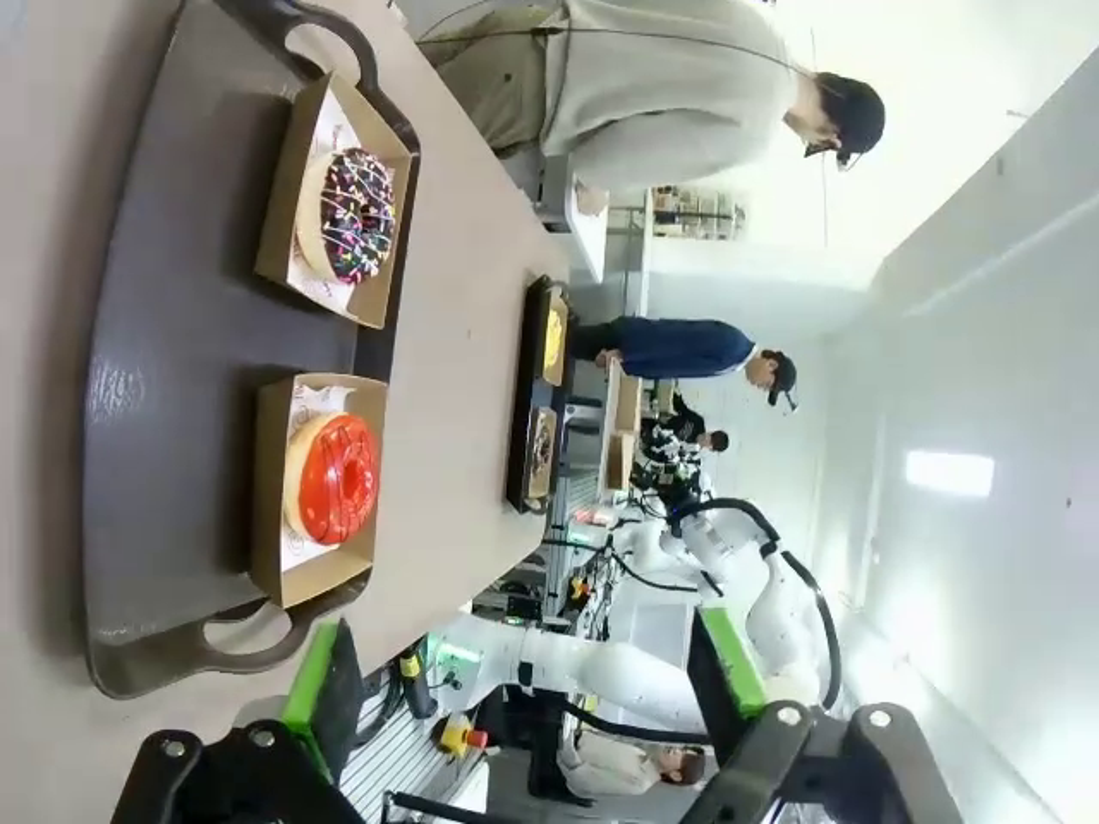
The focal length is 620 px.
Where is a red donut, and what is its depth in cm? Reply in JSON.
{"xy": [330, 488], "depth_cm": 39.3}
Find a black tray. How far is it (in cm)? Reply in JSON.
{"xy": [193, 330], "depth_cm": 29.8}
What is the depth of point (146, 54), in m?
0.221
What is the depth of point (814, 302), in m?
4.237
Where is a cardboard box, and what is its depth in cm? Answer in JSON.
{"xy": [311, 133], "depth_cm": 32.5}
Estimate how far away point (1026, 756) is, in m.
1.638
